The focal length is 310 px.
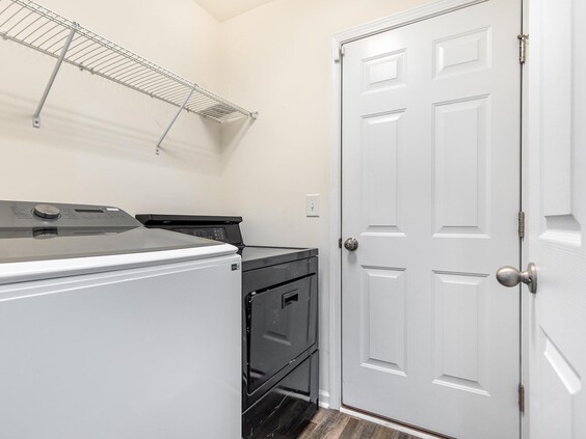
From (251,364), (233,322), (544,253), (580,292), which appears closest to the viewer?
(580,292)

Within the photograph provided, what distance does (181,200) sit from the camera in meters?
1.91

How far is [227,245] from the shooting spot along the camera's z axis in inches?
40.2

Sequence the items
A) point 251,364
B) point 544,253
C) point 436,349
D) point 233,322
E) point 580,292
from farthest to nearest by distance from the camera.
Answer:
point 436,349 > point 251,364 > point 233,322 > point 544,253 > point 580,292

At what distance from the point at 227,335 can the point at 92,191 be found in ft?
3.36

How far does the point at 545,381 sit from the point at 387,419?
1.28m

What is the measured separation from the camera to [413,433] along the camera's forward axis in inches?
62.0

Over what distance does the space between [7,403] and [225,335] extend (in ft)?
1.68

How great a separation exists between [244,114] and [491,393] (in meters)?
2.03

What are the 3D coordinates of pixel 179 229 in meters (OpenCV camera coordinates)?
(-0.58, 0.05, 1.59)

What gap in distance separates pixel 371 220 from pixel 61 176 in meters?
1.50

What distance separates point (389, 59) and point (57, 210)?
1.67 m

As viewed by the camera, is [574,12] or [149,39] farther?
[149,39]

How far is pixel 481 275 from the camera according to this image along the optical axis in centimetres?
145

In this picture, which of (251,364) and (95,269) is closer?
(95,269)

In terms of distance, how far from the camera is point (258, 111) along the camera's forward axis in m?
2.06

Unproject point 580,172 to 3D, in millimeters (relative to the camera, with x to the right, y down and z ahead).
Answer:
(433, -71, 474)

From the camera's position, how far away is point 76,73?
1.40m

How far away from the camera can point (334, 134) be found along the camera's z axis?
1.79 metres

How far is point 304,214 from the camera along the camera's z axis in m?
1.89

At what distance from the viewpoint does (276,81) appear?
6.54 feet

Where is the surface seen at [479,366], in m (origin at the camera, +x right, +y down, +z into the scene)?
(0.86, 0.68, 1.45)

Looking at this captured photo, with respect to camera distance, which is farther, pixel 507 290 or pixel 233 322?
pixel 507 290
